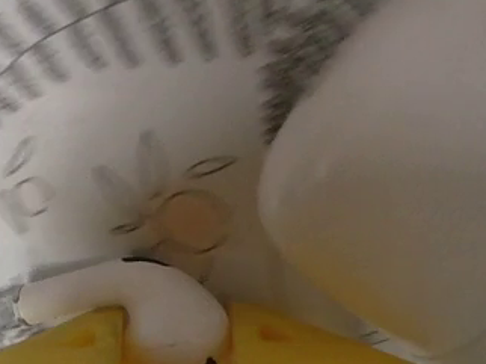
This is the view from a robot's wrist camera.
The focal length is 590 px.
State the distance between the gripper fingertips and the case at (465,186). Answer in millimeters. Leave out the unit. 49
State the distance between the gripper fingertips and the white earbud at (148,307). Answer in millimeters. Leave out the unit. 13
